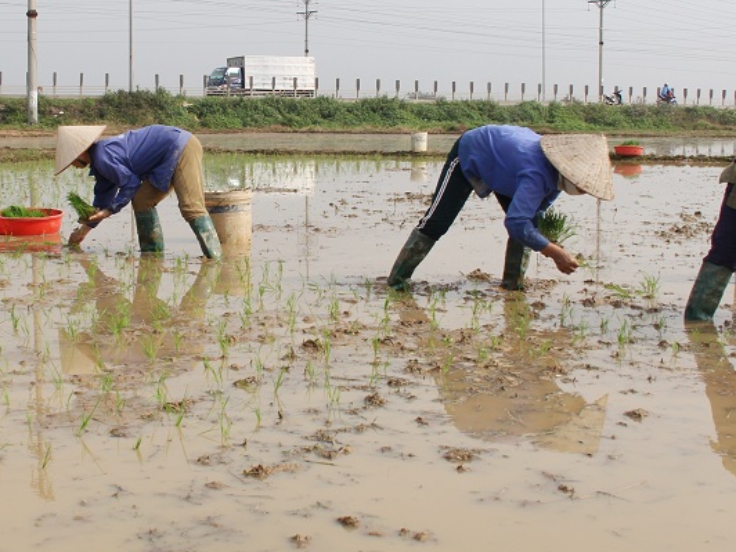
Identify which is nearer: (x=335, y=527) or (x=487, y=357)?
(x=335, y=527)

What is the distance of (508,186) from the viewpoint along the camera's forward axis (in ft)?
18.8

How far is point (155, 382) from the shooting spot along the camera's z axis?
4192 mm

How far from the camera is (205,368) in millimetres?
4370

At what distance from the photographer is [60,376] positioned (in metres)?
4.22

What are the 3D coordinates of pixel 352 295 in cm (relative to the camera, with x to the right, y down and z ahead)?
(-9, 10, 612)

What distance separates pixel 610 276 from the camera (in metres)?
6.95

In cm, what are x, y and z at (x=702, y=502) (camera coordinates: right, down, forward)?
(91, 62, 317)

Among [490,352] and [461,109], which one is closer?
[490,352]

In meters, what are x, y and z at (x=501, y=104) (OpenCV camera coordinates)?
(5.19, -6.70, 43.64)

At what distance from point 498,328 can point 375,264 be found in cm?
206

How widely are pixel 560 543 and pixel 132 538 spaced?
3.53ft

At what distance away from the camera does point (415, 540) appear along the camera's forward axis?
2.84 meters

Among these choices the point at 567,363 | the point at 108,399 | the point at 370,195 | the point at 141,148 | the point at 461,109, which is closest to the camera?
the point at 108,399

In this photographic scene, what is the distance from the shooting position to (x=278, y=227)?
9.20 meters

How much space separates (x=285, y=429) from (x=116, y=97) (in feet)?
97.4

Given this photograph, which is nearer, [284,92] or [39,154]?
[39,154]

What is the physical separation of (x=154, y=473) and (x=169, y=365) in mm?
1272

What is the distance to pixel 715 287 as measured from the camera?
5.42 m

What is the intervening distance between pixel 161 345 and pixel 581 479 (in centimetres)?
215

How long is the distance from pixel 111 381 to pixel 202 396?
39cm

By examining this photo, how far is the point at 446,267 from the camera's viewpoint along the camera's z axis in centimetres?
719

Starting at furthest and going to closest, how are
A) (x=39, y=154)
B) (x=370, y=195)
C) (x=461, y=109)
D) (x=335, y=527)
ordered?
(x=461, y=109)
(x=39, y=154)
(x=370, y=195)
(x=335, y=527)
